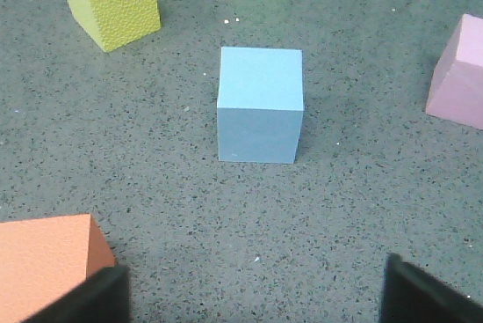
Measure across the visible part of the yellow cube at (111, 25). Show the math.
Real size ≈ 7.1 cm
Opposite edges: (81, 25), (160, 25)
Size in pixels = 160 − 81 = 79 px
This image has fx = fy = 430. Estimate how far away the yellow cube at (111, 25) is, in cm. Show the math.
Depth = focal length × real size ÷ size in pixels = 430 × 7.1 ÷ 79 = 38.6 cm
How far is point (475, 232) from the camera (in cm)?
31.3
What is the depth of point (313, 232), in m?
0.306
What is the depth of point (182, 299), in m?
0.276
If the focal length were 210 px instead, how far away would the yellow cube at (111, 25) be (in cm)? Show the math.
Depth = focal length × real size ÷ size in pixels = 210 × 7.1 ÷ 79 = 18.9 cm
